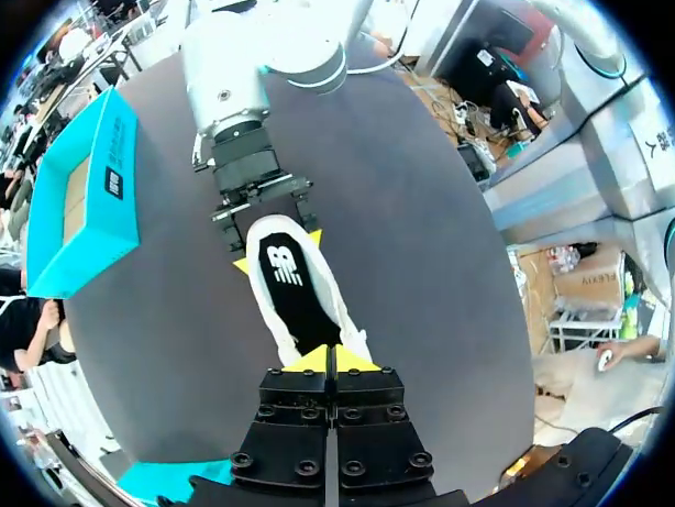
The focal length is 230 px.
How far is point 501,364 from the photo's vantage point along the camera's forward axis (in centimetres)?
35.0

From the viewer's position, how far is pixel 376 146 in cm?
38.9

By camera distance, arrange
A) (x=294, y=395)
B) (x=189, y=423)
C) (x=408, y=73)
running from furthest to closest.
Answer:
(x=408, y=73) → (x=189, y=423) → (x=294, y=395)

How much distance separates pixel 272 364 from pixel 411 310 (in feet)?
0.744

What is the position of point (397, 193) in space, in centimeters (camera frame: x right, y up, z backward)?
(10.2, 10.2, -37.7)

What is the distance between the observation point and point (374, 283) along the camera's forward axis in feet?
1.128

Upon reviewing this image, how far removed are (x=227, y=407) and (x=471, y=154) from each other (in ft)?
4.308

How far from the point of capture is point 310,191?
35.6 centimetres

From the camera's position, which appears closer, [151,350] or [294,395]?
[294,395]

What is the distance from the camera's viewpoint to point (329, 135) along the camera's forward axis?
0.380m

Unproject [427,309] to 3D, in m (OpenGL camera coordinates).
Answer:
(0.145, -0.090, -0.348)

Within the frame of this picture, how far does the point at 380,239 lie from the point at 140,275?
0.414 m

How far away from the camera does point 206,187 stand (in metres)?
0.334

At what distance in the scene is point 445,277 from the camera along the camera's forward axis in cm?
36.2

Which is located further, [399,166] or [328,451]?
[399,166]

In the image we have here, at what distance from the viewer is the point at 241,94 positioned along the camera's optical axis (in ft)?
0.652

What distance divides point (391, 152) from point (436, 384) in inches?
16.54

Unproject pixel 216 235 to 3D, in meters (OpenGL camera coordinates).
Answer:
(-0.187, 0.028, -0.324)

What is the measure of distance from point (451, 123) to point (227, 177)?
178.6 centimetres

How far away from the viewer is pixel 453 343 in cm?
34.4

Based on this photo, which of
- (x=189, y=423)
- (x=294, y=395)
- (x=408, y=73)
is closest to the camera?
(x=294, y=395)

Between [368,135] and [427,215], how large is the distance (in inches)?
7.10

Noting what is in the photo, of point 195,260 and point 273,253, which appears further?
point 195,260
